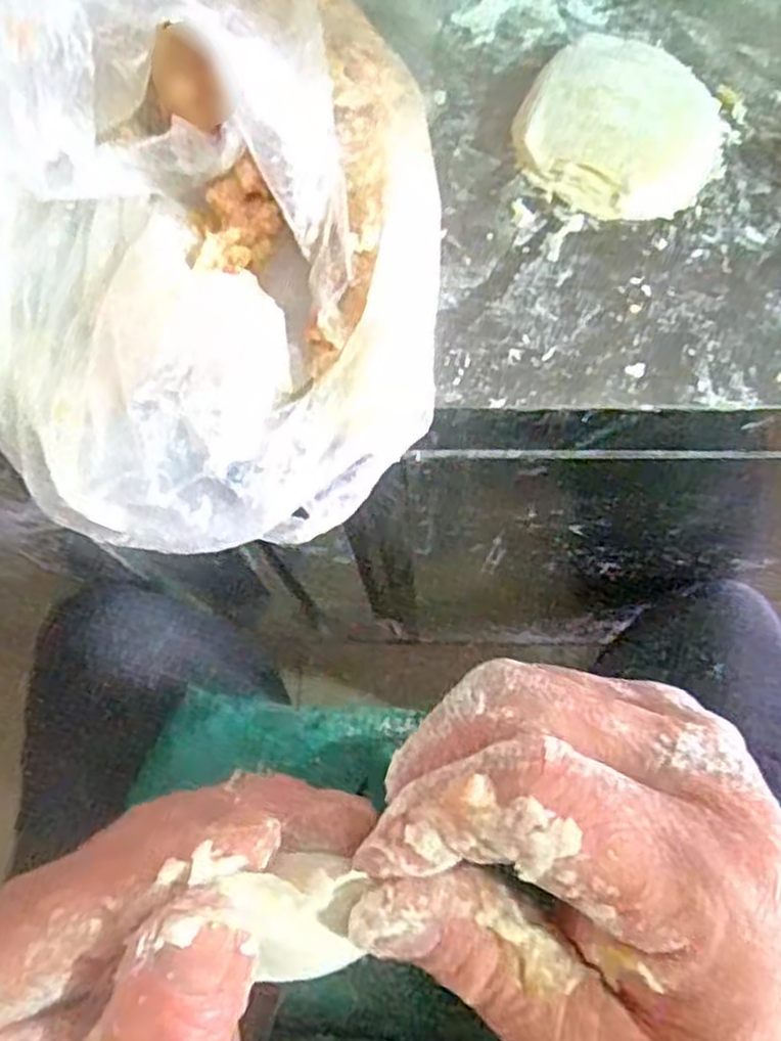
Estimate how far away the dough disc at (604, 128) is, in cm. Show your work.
Endpoints: (510, 127), (724, 128)
Real size ~ 9.1 cm
Size in pixels = sqrt((724 - 510)**2 + (128 - 127)**2) = 214 px
Focal length ~ 820 px
Depth = focal length * real size / size in pixels = 820 * 9.1 / 214 = 34.9 cm
